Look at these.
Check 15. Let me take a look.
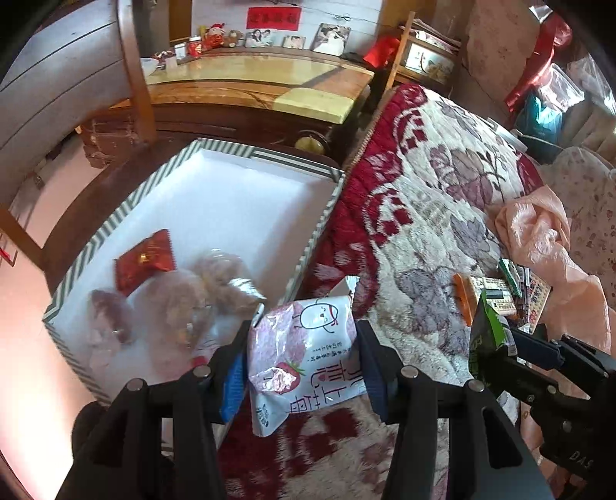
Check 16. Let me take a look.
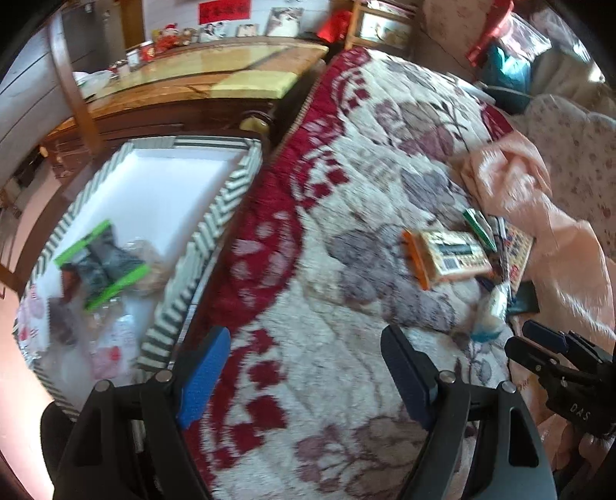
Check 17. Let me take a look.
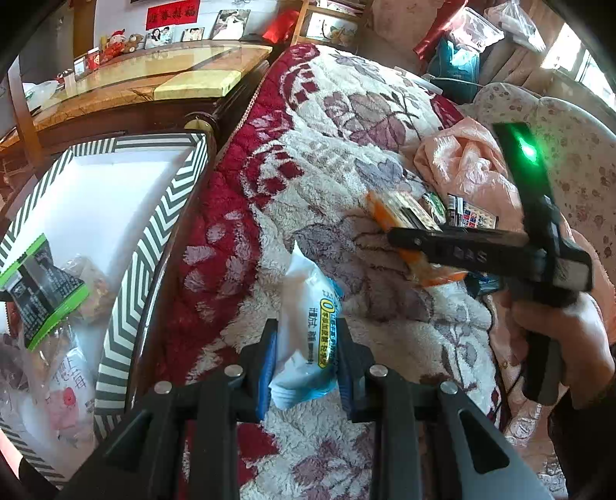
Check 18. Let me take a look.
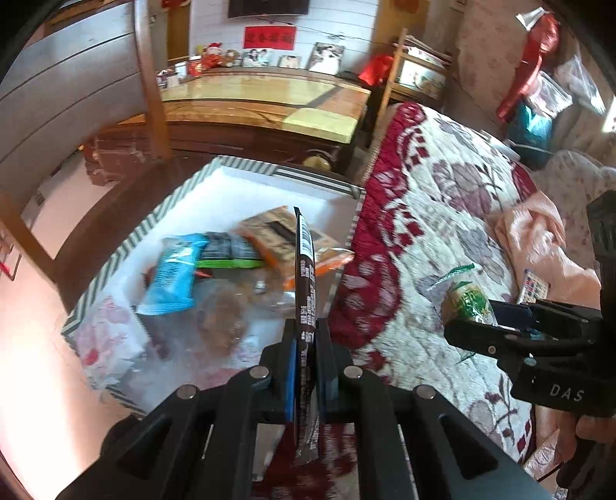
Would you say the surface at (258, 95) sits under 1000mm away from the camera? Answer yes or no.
yes
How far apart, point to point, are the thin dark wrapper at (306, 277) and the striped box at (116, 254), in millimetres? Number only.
212
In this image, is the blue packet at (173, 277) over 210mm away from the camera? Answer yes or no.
no
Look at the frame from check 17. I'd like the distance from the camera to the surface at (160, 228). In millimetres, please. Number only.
147
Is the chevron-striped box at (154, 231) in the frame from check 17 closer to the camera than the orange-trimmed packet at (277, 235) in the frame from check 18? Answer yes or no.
yes
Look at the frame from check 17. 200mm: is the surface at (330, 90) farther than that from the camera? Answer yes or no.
yes
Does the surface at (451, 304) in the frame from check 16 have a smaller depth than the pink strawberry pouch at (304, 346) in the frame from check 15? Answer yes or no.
no
